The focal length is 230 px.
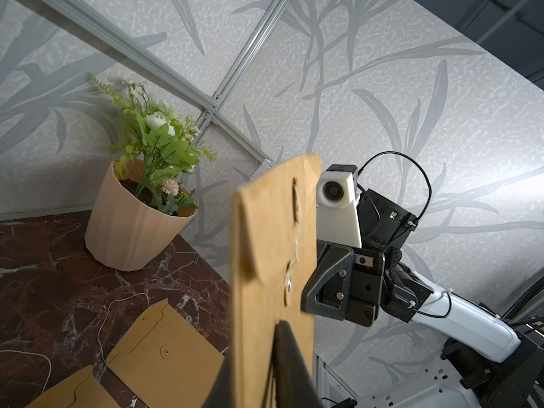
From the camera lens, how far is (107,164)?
1.883ft

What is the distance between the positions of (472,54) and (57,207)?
1112 mm

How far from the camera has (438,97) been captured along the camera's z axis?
2.152 feet

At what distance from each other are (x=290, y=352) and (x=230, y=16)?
74.0cm

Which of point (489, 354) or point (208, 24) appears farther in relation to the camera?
point (208, 24)

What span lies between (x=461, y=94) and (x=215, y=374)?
0.90 m

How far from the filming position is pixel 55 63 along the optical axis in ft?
1.19

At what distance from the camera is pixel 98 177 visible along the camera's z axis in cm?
57.3

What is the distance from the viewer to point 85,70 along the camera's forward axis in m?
0.41

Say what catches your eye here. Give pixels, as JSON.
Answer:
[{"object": "bag", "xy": [267, 247]}]

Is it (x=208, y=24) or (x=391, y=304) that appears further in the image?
(x=208, y=24)

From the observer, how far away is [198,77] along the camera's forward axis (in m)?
0.65

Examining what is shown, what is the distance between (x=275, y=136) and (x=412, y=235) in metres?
0.51

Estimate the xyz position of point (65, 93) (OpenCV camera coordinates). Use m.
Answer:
(-0.381, -0.190, 0.403)

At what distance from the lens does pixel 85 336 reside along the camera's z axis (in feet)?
1.21

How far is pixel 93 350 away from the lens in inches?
14.21

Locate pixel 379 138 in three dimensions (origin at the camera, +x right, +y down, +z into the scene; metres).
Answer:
(0.321, -0.183, 0.696)

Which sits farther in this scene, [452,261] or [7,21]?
[452,261]
